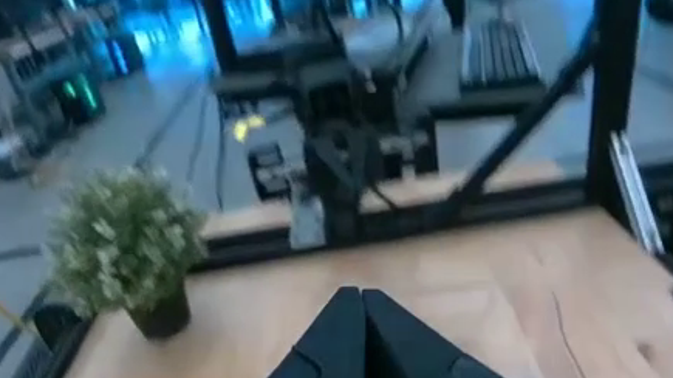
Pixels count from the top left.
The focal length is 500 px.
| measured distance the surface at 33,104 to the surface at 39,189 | 0.88 meters |
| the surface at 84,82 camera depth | 4.22 meters |
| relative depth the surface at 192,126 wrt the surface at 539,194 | 3.14 meters |
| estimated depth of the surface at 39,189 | 3.26 meters |
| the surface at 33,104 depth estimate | 3.77 meters |
